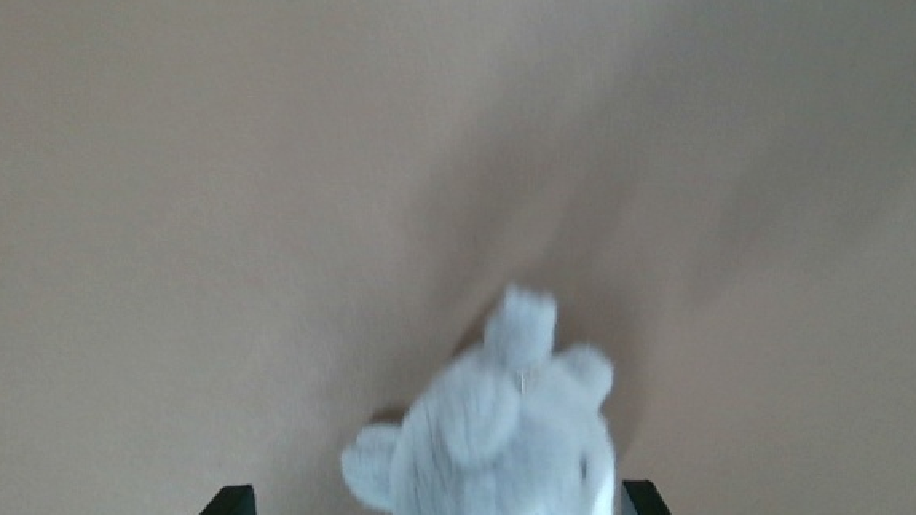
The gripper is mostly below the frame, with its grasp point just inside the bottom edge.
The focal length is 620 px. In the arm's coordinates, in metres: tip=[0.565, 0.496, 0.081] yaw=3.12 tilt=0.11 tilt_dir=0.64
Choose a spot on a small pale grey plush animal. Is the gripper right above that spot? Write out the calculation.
Small pale grey plush animal: at (501, 507)
Going straight down, the gripper lands at: (447, 465)
Error right in the image ≈ 0.016 m
Error up in the image ≈ -0.011 m
Image right, in the arm's axes = (cos(yaw), sin(yaw)) = (cos(3.12), sin(3.12)) = (-1.000, 0.022)
Image up, in the arm's axes = (-sin(yaw), cos(yaw)) = (-0.022, -1.000)
Move = error right × image right + error up × image up = 0.016 × (-1.000, 0.022) + (-0.011) × (-0.022, -1.000) = (-0.016, 0.011) m
New position = tip + move = (0.565, 0.496) + (-0.016, 0.011) = (0.549, 0.507) m
Length of the move = √((-0.016)² + 0.011²) = 0.019 m
Lined up (within 0.02 m)? 0.019 < 0.02, so yes
